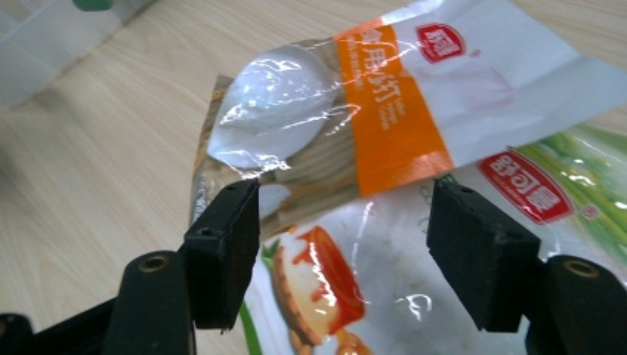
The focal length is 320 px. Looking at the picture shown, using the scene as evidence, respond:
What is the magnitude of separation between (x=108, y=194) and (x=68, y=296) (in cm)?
7.1

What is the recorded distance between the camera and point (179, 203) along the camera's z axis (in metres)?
0.218

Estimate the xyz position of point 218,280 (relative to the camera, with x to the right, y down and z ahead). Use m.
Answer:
(-0.020, 0.022, 0.068)

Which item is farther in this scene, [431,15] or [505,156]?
[431,15]

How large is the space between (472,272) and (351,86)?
5.21 inches

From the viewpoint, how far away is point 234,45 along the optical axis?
27.1cm

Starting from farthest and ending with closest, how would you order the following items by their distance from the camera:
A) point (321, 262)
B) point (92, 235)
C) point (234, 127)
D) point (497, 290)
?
point (92, 235) > point (234, 127) > point (321, 262) > point (497, 290)

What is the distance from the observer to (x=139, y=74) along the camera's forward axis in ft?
0.933

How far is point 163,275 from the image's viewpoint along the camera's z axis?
0.062 m

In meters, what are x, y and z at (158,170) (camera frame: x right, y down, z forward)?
(-0.113, -0.005, 0.234)

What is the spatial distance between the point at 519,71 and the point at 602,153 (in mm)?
53

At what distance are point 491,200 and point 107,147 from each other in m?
0.272

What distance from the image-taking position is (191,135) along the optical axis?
9.49 inches

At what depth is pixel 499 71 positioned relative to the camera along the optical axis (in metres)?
0.161

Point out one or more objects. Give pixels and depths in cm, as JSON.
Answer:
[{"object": "pale wood-grain worktop", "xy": [87, 148], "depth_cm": 26.1}, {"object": "orange-and-white plastic snack packets", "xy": [414, 96], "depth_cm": 16.4}]

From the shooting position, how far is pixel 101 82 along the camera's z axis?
0.959 ft

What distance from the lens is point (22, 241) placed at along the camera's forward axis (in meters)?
0.236

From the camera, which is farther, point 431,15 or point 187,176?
point 187,176
